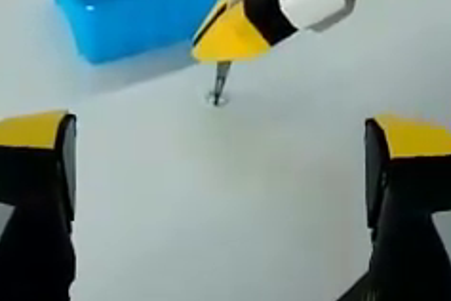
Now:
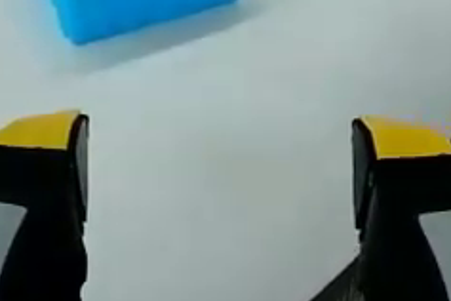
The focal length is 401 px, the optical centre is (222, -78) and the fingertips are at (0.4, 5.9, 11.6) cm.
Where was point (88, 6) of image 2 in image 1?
[104, 26]
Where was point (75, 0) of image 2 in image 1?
[91, 21]
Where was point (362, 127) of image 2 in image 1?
[376, 126]
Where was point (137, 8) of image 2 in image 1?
[153, 28]
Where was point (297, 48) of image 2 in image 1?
[313, 66]
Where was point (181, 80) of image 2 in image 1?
[197, 99]
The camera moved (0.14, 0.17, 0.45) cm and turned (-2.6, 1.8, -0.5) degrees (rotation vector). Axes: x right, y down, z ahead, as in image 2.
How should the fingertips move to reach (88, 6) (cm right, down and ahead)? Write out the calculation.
Match in image 1: (104, 26)
Lens distortion: small
Corrected for the turn = (104, 26) rotated by (2.6, -1.8, 0.5) degrees = (91, 7)
Disparity in x = 91 - 88 = 3 px, too small to triangulate
Estimated depth ≈ 26.2 cm
Right of the camera ≈ -9.3 cm
Down from the camera ≈ 5.8 cm
Offset = (right, down, depth) - fingertips = (-9.3, 5.8, 26.2) - (0.4, 5.9, 11.6) = (-9.7, -0.1, 14.6) cm
Between the fingers? no
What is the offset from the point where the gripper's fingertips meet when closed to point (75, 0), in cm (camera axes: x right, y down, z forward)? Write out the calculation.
Match in image 1: (91, 21)
Lens distortion: too large to triangulate
Estimated depth ≈ 25.2 cm
Right of the camera ≈ -9.9 cm
Down from the camera ≈ 5.2 cm
Offset = (right, down, depth) - fingertips = (-9.9, 5.2, 25.2) - (0.4, 5.9, 11.6) = (-10.3, -0.7, 13.6) cm
Between the fingers? no
